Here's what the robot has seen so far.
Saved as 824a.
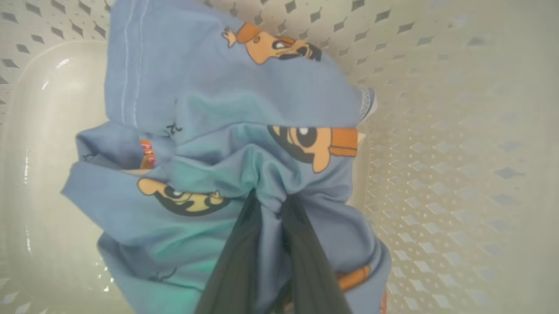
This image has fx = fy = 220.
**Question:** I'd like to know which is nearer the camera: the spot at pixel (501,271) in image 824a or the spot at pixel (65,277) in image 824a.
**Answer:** the spot at pixel (501,271) in image 824a

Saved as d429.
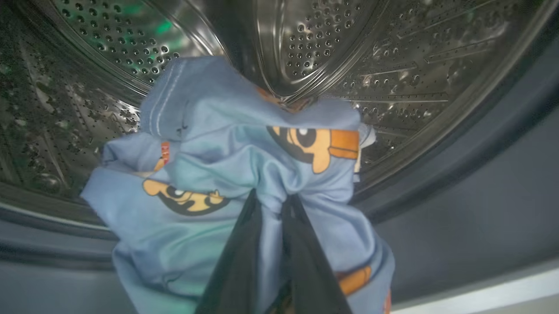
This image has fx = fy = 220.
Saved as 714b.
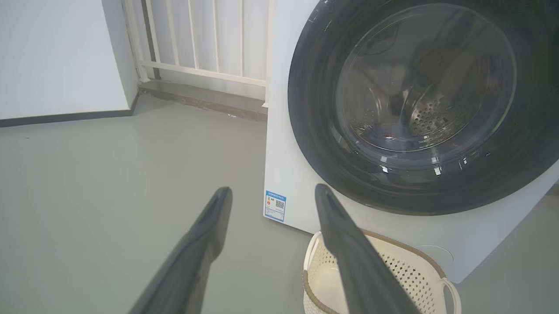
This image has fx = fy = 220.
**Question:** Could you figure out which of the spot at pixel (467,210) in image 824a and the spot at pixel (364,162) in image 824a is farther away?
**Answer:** the spot at pixel (364,162) in image 824a

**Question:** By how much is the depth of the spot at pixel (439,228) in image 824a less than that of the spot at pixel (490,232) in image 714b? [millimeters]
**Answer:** 311 millimetres

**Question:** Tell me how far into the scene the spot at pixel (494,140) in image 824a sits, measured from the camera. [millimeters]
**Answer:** approximately 91 millimetres

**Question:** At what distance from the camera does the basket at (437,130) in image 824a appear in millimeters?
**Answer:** approximately 113 millimetres

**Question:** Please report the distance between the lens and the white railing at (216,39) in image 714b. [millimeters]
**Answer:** approximately 1069 millimetres

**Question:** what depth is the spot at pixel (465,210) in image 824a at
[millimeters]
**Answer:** approximately 107 millimetres

